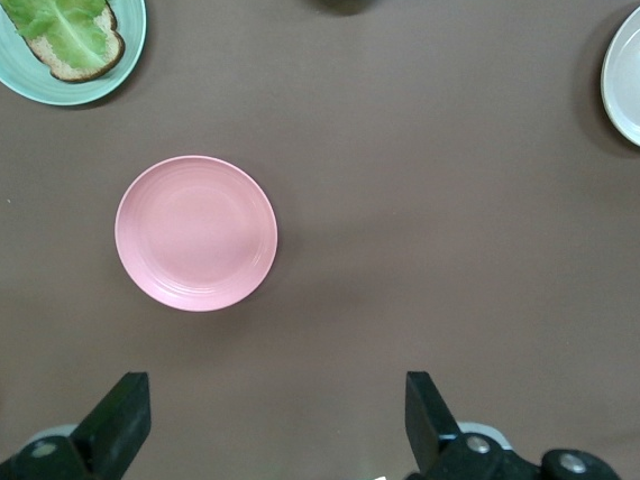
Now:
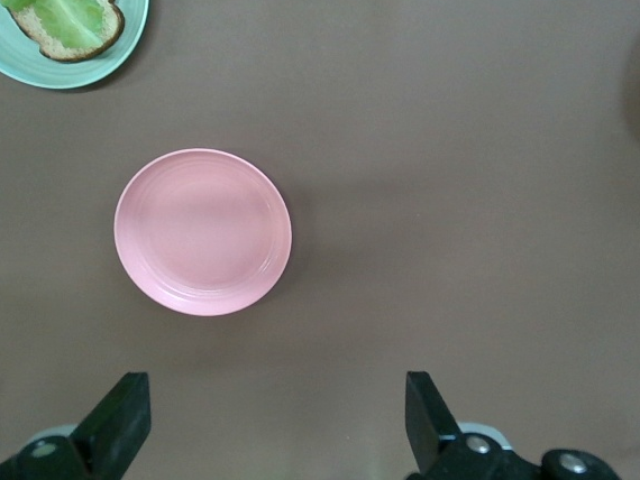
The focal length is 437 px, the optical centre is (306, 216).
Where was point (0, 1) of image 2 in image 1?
[17, 31]
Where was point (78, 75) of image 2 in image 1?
[83, 93]
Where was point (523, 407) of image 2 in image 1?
[507, 398]
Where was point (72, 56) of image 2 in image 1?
[78, 77]
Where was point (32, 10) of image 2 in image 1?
[44, 38]
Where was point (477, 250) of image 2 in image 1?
[451, 245]
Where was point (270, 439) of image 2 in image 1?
[263, 434]
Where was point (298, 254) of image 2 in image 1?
[284, 252]
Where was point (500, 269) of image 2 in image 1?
[474, 262]
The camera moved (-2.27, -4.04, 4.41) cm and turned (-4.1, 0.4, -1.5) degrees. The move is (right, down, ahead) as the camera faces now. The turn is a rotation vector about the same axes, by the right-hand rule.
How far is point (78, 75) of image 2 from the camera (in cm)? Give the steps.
Same point in image 1: (83, 93)
Lens distortion: small
Corrected for the turn = (83, 93) rotated by (4.1, -0.4, 1.5) degrees = (78, 52)
Disparity in y = 52 − 75 = -23 px
Pixels from centre = 52 − 216 = -164 px
Depth = (focal length × move down − pixels from centre × move ahead) ÷ disparity = (437 × (-4.04) − (-164) × 4.41) ÷ (-23) = (-1765.48 − (-723.24)) ÷ (-23) = -1042.24 ÷ (-23) = 45.3 cm
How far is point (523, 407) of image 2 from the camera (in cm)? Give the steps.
Same point in image 1: (507, 398)
Lens distortion: small
Corrected for the turn = (507, 398) rotated by (4.1, -0.4, 1.5) degrees = (494, 367)
Disparity in y = 367 − 407 = -40 px
Pixels from centre = 367 − 216 = 151 px
Depth = (focal length × move down − pixels from centre × move ahead) ÷ disparity = (437 × (-4.04) − 151 × 4.41) ÷ (-40) = (-1765.48 − 665.91) ÷ (-40) = -2431.39 ÷ (-40) = 60.8 cm
